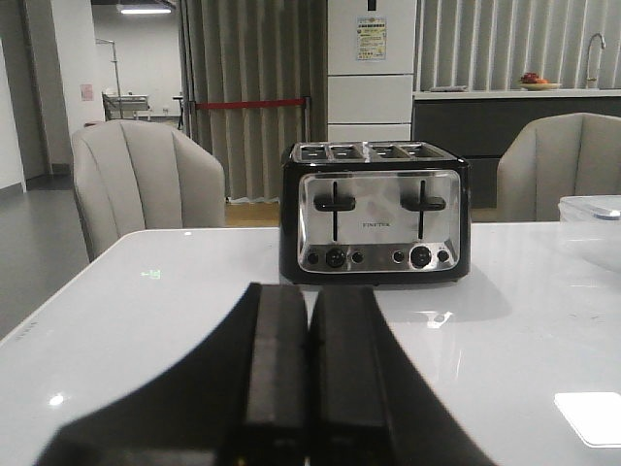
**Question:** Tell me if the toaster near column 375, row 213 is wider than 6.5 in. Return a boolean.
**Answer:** true

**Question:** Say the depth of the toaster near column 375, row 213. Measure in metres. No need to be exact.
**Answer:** 0.63

